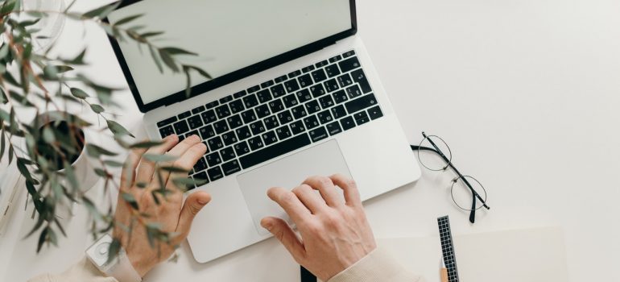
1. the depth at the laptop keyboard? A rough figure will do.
103cm
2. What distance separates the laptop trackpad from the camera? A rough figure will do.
102cm
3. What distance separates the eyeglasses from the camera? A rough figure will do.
105cm
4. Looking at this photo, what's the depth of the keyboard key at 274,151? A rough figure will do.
102cm
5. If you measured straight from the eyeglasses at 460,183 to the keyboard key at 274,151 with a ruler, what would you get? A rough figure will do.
24cm
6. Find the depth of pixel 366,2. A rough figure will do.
112cm
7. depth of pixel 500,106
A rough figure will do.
107cm
